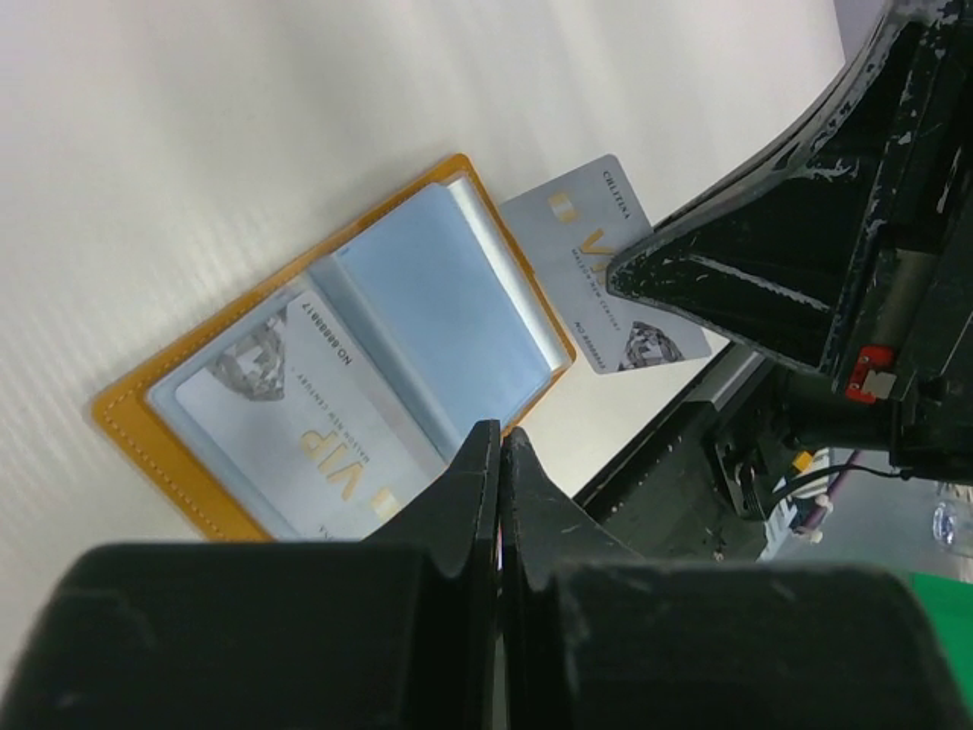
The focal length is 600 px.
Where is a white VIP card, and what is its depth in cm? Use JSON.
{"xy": [569, 224], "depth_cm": 21.6}
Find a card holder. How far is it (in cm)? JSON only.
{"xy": [126, 414], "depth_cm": 16.3}
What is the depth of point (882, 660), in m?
0.030
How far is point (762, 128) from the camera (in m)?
0.407
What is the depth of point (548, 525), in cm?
8.5
